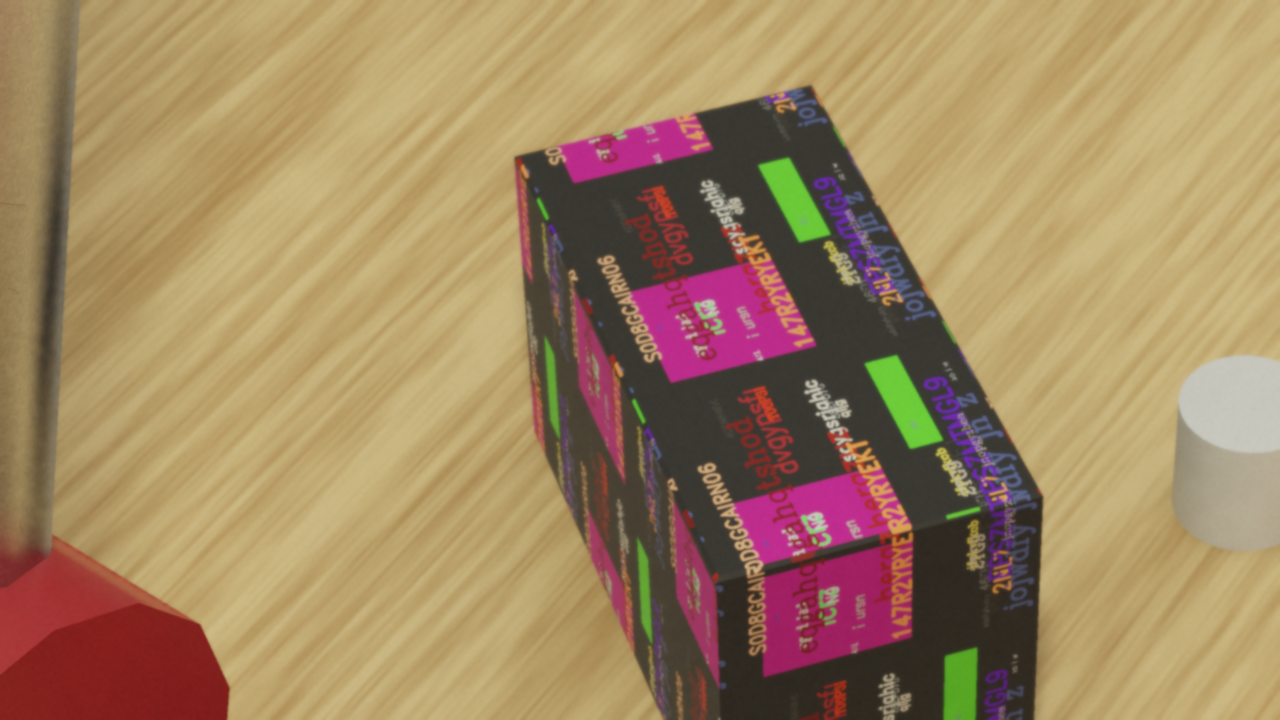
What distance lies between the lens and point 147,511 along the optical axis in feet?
2.879

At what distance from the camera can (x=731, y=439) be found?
0.777 meters

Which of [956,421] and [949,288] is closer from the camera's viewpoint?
[956,421]

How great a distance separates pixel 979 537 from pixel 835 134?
10.7 centimetres

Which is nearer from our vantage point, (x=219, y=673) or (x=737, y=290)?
(x=219, y=673)

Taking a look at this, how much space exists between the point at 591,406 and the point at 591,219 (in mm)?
36

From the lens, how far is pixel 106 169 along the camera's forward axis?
956 millimetres

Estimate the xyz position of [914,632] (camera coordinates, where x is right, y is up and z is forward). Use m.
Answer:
(0.050, -0.050, 0.778)

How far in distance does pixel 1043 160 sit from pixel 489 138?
12.4cm

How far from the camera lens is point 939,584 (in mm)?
771

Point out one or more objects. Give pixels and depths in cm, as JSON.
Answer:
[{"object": "box", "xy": [772, 428], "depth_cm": 77.8}]

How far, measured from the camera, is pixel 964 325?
0.909m

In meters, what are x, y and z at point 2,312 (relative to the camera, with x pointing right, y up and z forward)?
(-0.089, 0.007, 0.598)

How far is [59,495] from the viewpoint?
2.893ft

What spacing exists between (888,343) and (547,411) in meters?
0.101

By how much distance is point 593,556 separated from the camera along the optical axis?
85.9 centimetres

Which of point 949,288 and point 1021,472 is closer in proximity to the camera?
point 1021,472

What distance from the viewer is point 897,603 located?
0.771 m
